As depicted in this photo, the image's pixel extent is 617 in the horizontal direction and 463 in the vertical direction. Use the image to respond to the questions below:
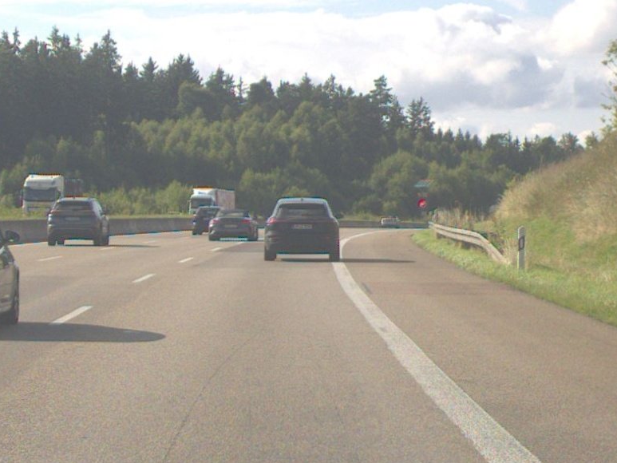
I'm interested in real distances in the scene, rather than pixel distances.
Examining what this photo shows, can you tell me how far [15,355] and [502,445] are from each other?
9855mm

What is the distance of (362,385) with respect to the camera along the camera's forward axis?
22.0m

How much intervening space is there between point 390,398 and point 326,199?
48367mm

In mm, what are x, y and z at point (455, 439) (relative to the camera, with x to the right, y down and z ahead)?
(935, 1313, 17403)

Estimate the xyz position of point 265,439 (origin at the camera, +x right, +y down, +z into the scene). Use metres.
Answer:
(-0.27, 1.31, 17.29)

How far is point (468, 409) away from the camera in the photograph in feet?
64.8

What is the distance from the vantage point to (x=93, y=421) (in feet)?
61.2

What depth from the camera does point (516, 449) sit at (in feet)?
55.0

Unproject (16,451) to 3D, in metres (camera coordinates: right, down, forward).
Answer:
(-1.75, 1.31, 16.36)

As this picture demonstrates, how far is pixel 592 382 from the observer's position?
22.8 m

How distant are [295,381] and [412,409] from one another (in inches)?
113

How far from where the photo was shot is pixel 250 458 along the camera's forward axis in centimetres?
1597

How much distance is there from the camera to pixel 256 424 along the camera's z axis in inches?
722

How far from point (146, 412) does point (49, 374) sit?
417 centimetres

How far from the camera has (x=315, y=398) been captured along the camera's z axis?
2051 cm

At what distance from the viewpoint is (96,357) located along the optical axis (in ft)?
84.5
